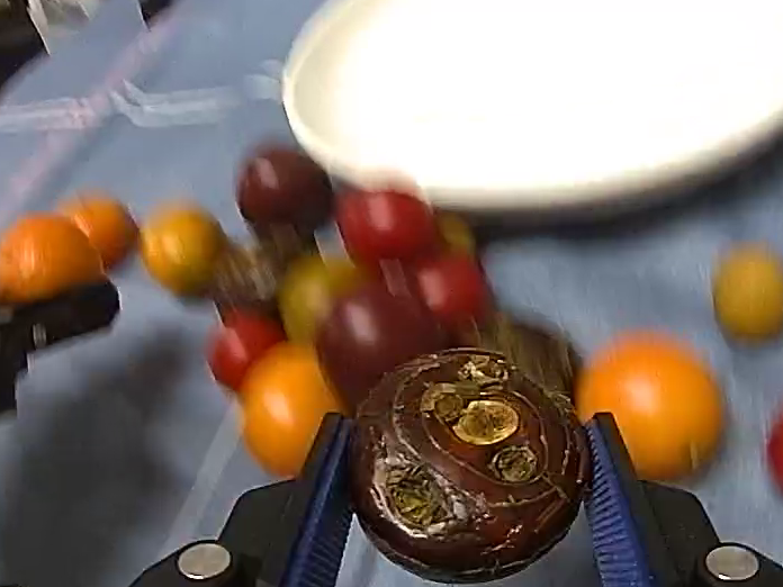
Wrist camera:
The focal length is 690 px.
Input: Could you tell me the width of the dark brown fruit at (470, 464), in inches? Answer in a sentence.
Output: The width across the dark brown fruit at (470, 464) works out to 1.5 inches.
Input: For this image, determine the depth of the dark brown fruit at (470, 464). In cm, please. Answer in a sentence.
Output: Seen from the camera, the dark brown fruit at (470, 464) lies at a depth of 10.5 centimetres.
